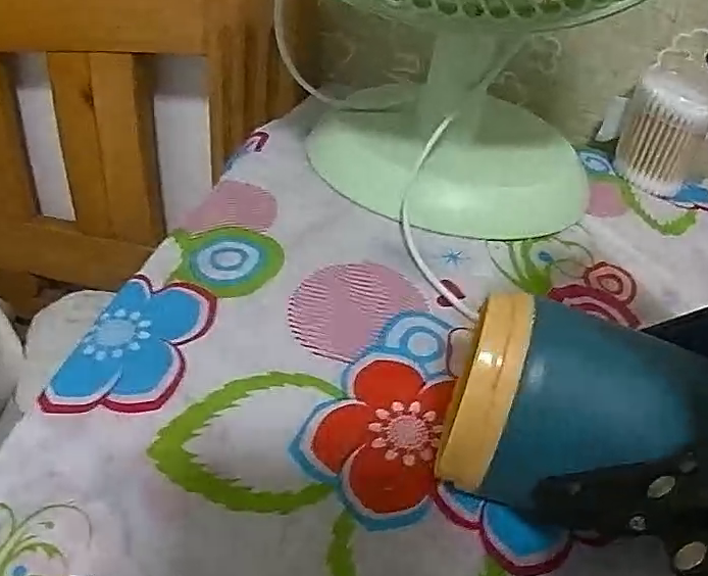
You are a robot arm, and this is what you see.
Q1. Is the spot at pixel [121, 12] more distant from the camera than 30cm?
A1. Yes

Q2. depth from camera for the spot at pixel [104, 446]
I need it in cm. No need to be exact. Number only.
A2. 21

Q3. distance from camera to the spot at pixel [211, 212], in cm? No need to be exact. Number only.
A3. 32

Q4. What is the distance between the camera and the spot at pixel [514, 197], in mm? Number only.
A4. 331

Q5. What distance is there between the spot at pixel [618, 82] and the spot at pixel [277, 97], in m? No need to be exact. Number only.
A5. 0.25

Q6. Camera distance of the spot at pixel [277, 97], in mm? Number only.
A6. 446

